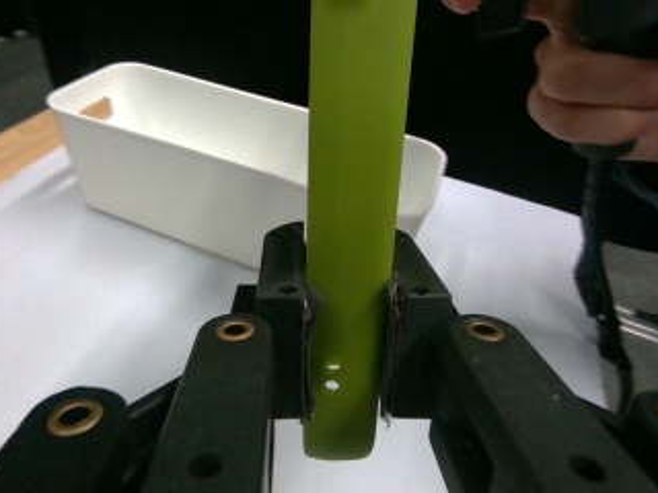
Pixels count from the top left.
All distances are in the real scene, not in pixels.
Estimate the distance that separates the spot at (x=574, y=72) and the spot at (x=404, y=198).

From the spot at (x=574, y=72) to the spot at (x=404, y=198) it is 164 mm.

At what distance from the camera does the spot at (x=352, y=114) appear?

Relative to the camera, the spot at (x=352, y=114) sits at a depth of 76 mm.

From where this photo was taken, how far away is the spot at (x=404, y=198)?

Judging by eye, the spot at (x=404, y=198) is 347 mm from the camera.

Estimate the distance from the camera to the spot at (x=262, y=218).

The camera is separated from the spot at (x=262, y=218) by 297 mm.

Let me check the distance from the spot at (x=465, y=434) to the spot at (x=352, y=114).

The straight-line distance between the spot at (x=465, y=434) and the spot at (x=352, y=114) is 55 mm.

Looking at this photo, what's the depth of the spot at (x=465, y=434)?

Along the camera's viewing axis, the spot at (x=465, y=434) is 71 mm out.

What's the distance from my viewpoint to the spot at (x=453, y=192)?

The spot at (x=453, y=192) lies at roughly 464 mm from the camera.

